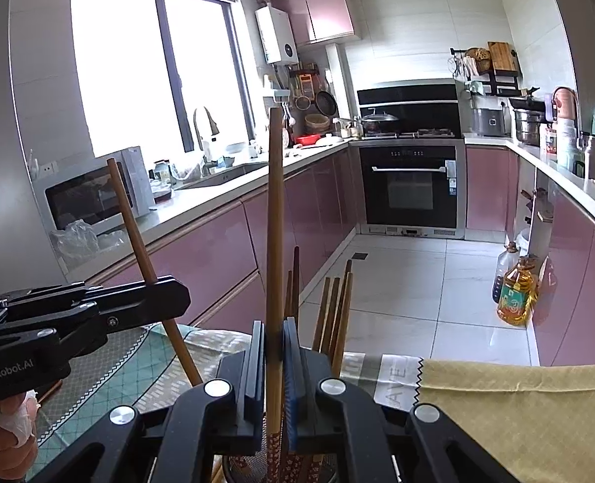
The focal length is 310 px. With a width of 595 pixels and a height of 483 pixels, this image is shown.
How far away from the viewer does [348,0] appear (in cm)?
202.4

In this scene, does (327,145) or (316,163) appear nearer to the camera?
(316,163)

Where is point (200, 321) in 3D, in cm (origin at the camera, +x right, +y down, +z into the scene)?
(-34.4, 28.4, 101.8)

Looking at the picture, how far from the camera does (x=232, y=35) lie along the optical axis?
2053 millimetres

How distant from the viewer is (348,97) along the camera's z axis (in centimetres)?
260.1

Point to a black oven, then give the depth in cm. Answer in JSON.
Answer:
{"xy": [412, 189], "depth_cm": 222.8}

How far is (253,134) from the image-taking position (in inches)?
94.62

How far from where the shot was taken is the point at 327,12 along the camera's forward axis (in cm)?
209.6

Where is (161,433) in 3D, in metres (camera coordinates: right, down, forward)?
(-0.034, 0.050, 0.062)

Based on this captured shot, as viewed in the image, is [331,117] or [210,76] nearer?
[210,76]

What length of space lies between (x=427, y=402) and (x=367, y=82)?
9.186ft

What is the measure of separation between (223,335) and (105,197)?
703mm

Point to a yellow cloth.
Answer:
(516, 418)

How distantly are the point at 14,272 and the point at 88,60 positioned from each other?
128.9 cm

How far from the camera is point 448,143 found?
6.355 ft

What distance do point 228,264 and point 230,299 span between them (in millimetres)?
140

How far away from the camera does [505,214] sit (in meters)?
1.94

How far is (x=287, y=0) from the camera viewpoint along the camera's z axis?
216.6 cm

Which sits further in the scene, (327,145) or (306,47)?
(306,47)
